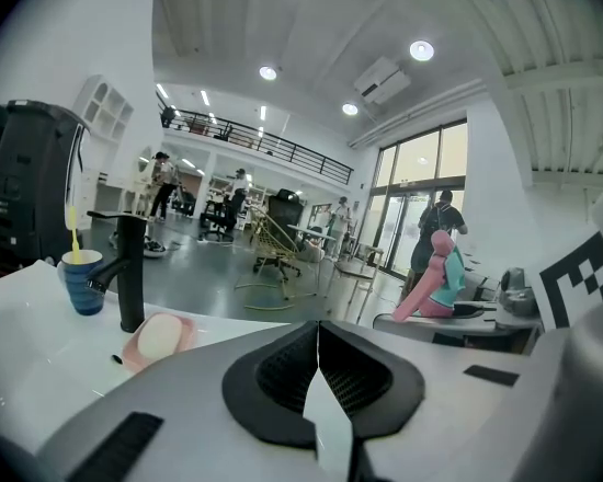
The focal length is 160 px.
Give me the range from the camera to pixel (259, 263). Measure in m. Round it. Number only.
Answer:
2.0
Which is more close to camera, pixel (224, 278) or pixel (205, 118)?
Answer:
pixel (224, 278)
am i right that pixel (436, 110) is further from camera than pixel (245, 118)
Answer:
No
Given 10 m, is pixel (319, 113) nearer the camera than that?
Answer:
Yes
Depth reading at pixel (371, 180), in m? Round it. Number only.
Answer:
5.3
